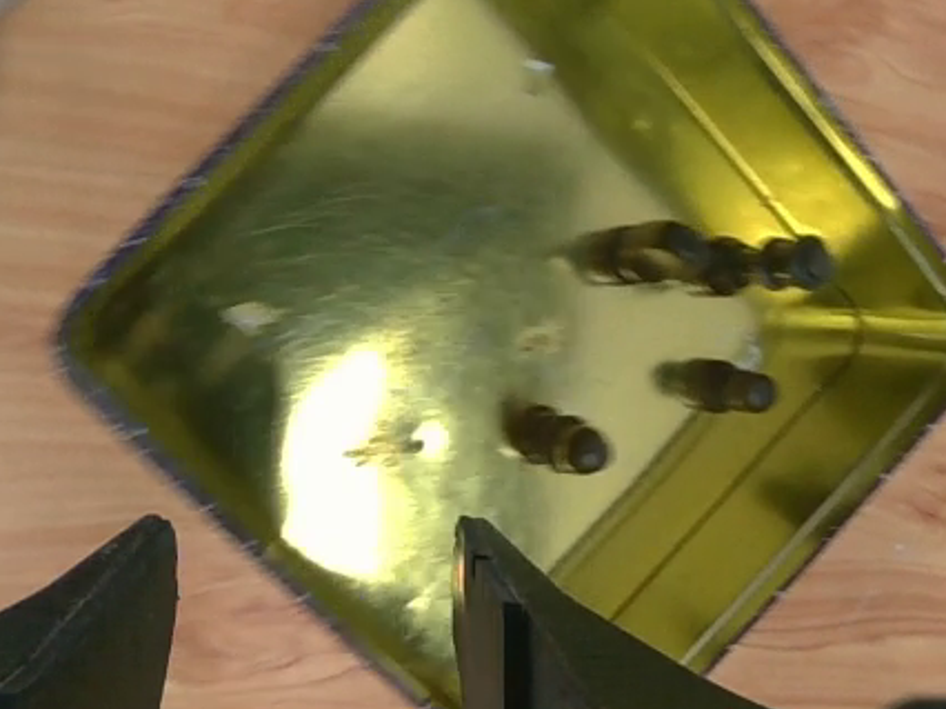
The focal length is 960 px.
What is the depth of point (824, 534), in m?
0.234
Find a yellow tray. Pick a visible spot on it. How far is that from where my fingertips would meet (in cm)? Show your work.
Where the fingertips would meet: pixel (312, 542), depth ≈ 14.9 cm
Yellow tray: pixel (396, 201), depth ≈ 25.7 cm
Ahead = object depth − fingertip depth = 25.7 − 14.9 = 10.8 cm
Right of the fingertips ≈ 1.8 cm
Down from the fingertips ≈ -7.7 cm
Distance = √(ahead² + right² + down²) = √(10.8² + 1.8² + (-7.7)²) = 13.4 cm
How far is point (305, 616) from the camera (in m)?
0.270
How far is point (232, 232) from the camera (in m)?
0.250
